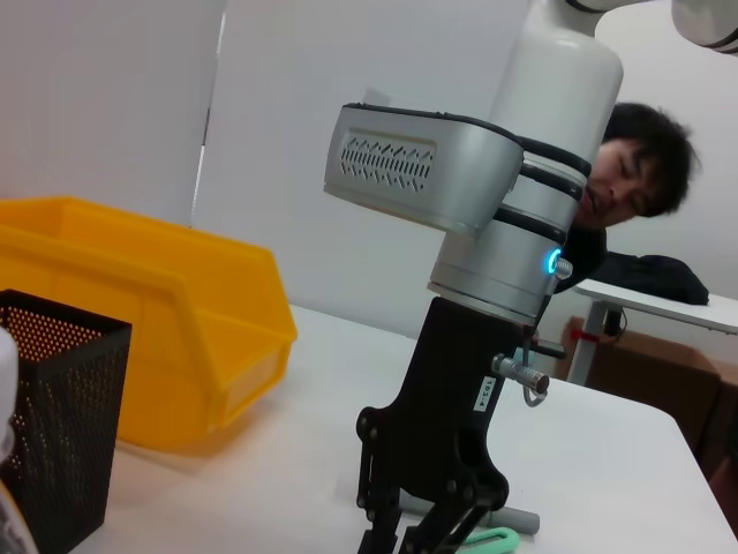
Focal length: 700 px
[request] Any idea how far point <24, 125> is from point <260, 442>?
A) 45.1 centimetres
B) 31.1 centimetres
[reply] B
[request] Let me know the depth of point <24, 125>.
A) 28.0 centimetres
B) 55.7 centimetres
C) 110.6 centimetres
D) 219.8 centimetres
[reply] B
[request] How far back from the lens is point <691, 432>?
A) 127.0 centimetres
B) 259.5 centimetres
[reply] B
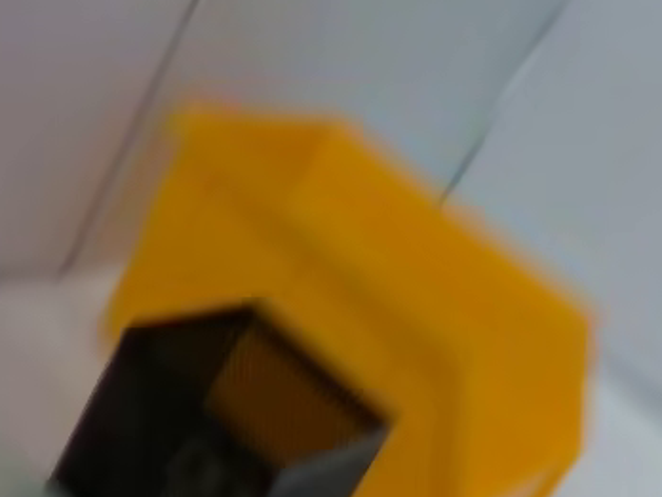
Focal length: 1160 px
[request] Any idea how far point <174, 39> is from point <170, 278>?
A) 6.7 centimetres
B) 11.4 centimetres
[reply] B
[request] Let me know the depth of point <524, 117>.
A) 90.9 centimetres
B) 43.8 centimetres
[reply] A
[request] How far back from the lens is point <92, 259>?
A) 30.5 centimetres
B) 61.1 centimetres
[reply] B
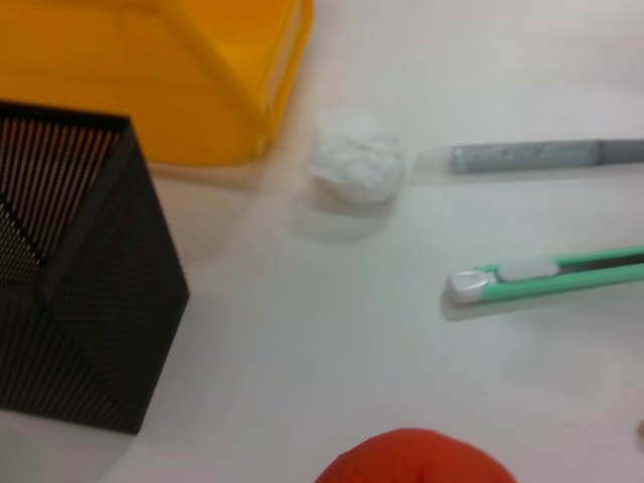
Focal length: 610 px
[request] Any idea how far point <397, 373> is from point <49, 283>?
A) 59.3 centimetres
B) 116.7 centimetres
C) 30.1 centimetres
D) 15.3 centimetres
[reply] D
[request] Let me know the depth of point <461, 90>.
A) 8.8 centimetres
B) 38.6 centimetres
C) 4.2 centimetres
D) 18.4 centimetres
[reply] B
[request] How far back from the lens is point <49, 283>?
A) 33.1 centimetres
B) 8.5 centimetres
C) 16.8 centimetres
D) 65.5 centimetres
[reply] C
